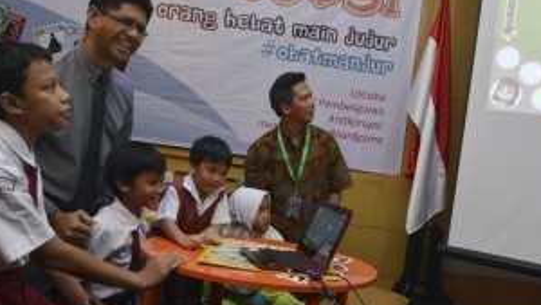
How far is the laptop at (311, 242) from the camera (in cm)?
202.5
